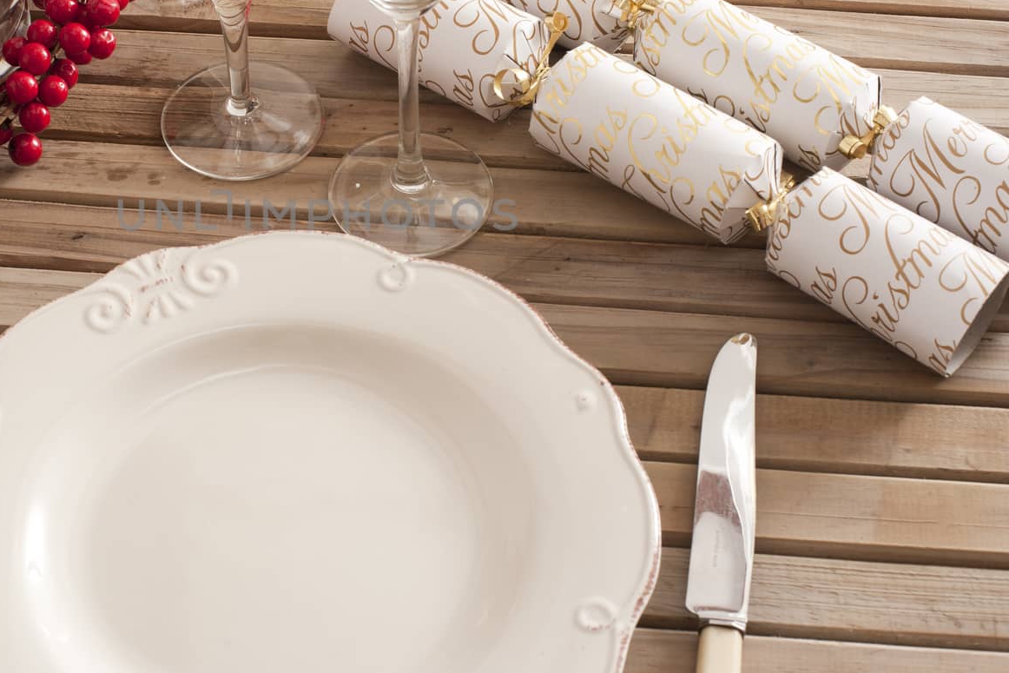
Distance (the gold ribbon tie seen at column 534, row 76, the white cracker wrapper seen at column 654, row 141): 7 cm
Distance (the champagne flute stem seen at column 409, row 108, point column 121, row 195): 13 cm
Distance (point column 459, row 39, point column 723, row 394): 19 cm
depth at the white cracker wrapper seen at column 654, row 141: 77 cm
